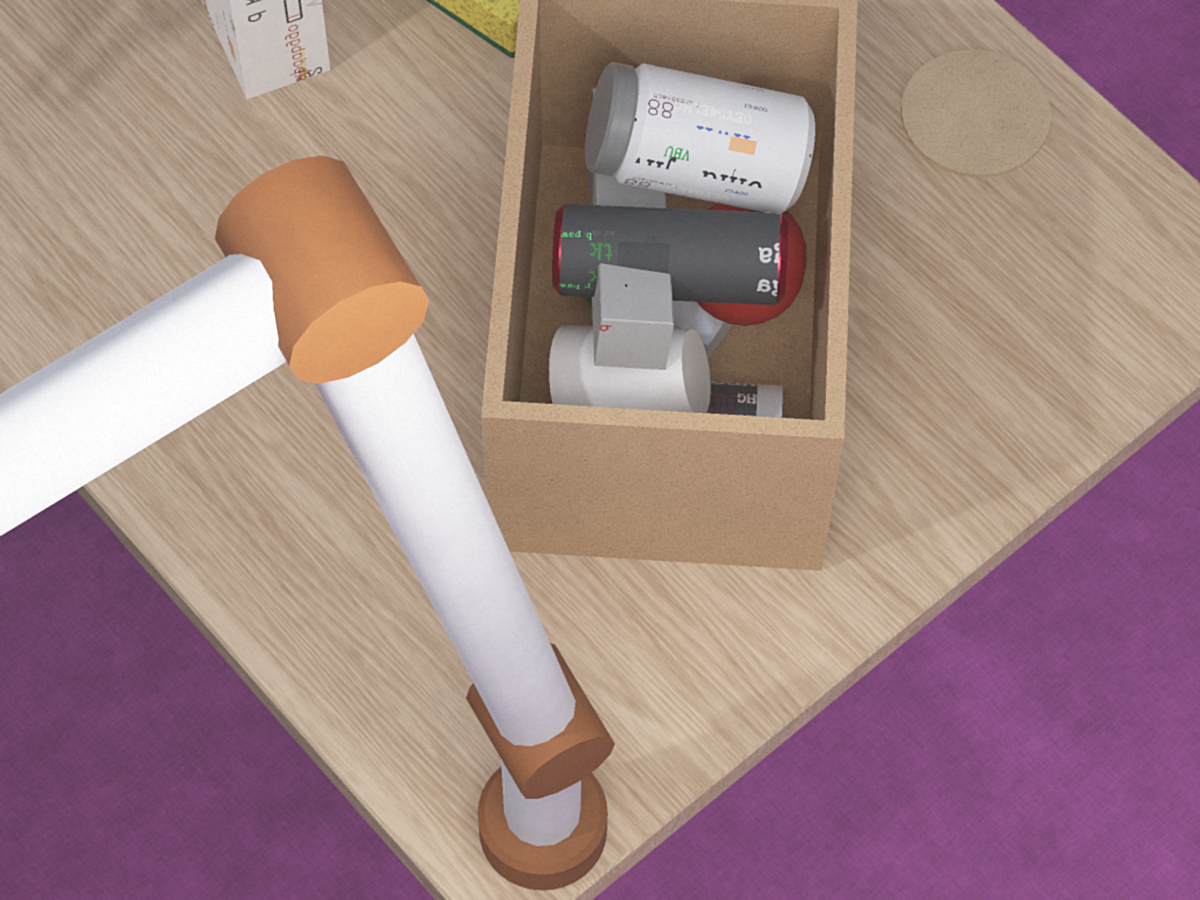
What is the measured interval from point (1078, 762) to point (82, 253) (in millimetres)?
1225

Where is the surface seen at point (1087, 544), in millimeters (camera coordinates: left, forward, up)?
(-465, 2866, -90)

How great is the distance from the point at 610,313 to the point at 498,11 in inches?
13.18

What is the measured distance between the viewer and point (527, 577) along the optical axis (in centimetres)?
179.9

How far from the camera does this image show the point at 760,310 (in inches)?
70.07

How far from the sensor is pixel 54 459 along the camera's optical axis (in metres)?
1.062

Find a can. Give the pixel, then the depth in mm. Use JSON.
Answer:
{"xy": [675, 248], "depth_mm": 1711}

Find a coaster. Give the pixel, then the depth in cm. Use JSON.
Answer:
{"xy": [975, 113], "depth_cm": 195.0}

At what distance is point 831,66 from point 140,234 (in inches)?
17.69

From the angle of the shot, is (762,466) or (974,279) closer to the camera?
(762,466)

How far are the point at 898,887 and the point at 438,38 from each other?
105.4 cm

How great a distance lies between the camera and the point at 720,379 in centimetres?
185.9

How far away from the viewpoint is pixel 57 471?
3.493 ft

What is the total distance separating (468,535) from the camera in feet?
4.231

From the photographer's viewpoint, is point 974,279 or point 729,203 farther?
point 974,279

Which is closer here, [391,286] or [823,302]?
[391,286]

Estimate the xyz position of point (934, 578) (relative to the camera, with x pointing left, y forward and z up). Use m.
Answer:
(-0.200, 1.801, -0.077)

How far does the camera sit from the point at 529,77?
1761 mm

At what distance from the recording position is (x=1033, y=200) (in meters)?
1.925
